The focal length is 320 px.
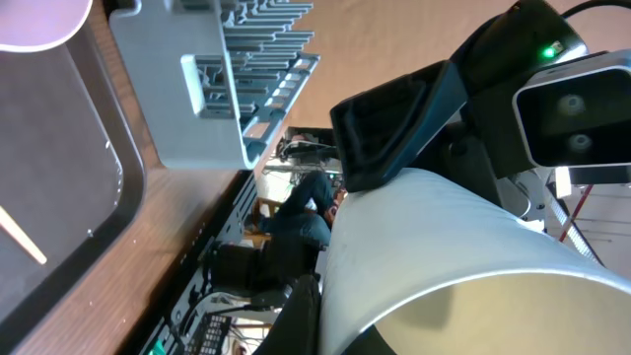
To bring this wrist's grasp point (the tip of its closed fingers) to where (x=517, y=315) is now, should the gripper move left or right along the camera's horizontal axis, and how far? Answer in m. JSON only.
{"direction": "right", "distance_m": 0.061}

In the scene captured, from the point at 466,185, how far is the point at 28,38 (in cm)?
24.6

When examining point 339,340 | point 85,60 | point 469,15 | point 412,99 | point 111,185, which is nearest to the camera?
point 339,340

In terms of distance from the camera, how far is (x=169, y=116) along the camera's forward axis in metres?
0.323

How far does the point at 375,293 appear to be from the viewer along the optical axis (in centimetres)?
6.1

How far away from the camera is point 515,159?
16.0cm

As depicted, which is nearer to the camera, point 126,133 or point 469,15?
point 126,133

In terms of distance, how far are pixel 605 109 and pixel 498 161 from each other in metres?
0.047

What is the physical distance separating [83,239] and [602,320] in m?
0.323

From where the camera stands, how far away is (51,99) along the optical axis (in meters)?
0.228

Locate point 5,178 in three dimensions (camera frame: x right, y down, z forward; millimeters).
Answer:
(-200, 0, 203)

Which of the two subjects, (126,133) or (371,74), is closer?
(126,133)

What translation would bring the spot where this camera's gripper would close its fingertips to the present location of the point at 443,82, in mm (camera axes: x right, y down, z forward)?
(53, -74, 38)

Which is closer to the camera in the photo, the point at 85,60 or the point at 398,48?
the point at 85,60

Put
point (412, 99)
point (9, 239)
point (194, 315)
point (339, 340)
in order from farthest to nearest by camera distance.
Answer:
point (194, 315) > point (9, 239) > point (412, 99) > point (339, 340)

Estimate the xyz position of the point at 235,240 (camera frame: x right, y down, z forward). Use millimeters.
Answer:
(-131, 98, 506)

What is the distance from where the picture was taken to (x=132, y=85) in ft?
1.001

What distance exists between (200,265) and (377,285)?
0.398 metres

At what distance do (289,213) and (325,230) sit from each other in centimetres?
6.4

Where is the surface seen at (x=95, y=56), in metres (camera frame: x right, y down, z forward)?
(-0.182, -0.099, 0.259)

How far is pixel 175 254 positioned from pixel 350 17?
0.634 m

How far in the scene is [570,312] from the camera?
8.2 centimetres

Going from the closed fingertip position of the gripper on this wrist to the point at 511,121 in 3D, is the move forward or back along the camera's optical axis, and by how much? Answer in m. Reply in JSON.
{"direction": "forward", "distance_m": 0.061}

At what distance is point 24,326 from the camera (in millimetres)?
215

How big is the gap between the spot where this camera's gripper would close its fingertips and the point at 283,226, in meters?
0.347

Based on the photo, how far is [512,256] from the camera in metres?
0.057

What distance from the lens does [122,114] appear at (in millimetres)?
288
